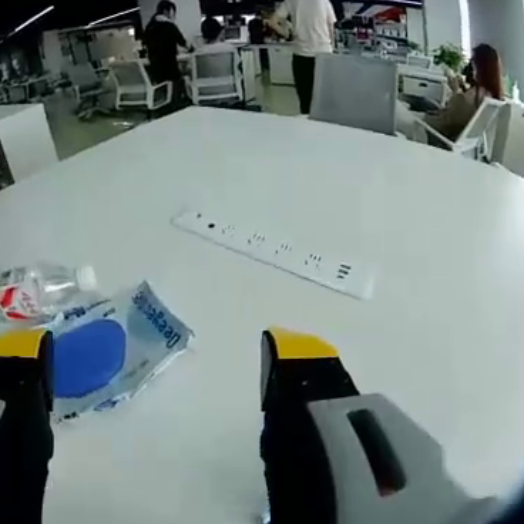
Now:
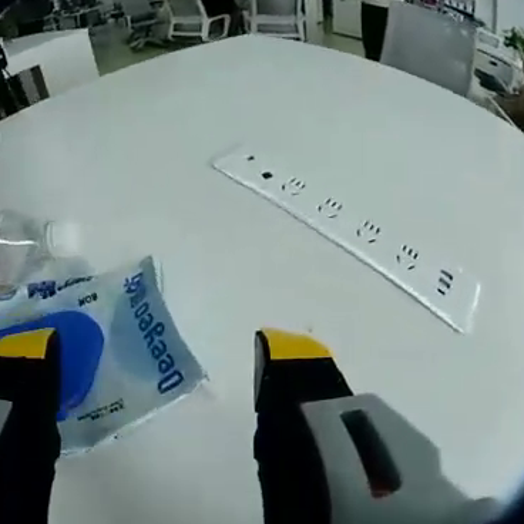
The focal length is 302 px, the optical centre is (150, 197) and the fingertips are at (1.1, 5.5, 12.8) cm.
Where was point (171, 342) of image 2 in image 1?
[170, 320]
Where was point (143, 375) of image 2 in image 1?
[155, 343]
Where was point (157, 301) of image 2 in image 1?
[156, 301]
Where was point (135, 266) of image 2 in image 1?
[136, 288]
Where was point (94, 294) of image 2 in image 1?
[113, 308]
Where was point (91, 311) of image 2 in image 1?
[114, 318]
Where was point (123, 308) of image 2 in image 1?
[133, 313]
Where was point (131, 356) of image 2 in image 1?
[145, 336]
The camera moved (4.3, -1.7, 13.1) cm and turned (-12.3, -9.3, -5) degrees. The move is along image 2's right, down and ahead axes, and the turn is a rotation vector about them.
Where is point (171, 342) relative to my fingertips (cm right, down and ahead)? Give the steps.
Match in image 1: (170, 320)
Lens distortion: large, but it mostly cancels out here
Corrected for the turn = (170, 320) rotated by (12.3, 9.3, 5) degrees = (210, 254)
Shift in y = 254 - 342 = -88 px
Pixels from centre = 254 - 197 = 57 px
Depth = (focal length * move down - pixels from centre * move ahead) / shift = (302 * (-1.7) - 57 * 13.1) / (-88) = (-513.4 - 746.7) / (-88) = -1260.1 / (-88) = 14.3 cm
Right of the camera: about 1.1 cm
Down from the camera: about 7.5 cm
Offset = (right, down, depth) - fingertips = (1.1, 7.5, 14.3) - (1.1, 5.5, 12.8) = (0.0, 2.0, 1.5) cm
Between the fingers? no
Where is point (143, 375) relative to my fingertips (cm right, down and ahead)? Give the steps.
Match in image 1: (155, 343)
Lens distortion: large, but it mostly cancels out here
Corrected for the turn = (155, 343) rotated by (12.3, 9.3, 5) degrees = (193, 273)
Shift in y = 273 - 375 = -102 px
Pixels from centre = 273 - 197 = 76 px
Depth = (focal length * move down - pixels from centre * move ahead) / shift = (302 * (-1.7) - 76 * 13.1) / (-102) = (-513.4 - 995.6) / (-102) = -1509 / (-102) = 14.8 cm
Right of the camera: about -0.4 cm
Down from the camera: about 10.0 cm
Offset = (right, down, depth) - fingertips = (-0.4, 10.0, 14.8) - (1.1, 5.5, 12.8) = (-1.5, 4.5, 2.0) cm
Between the fingers? no
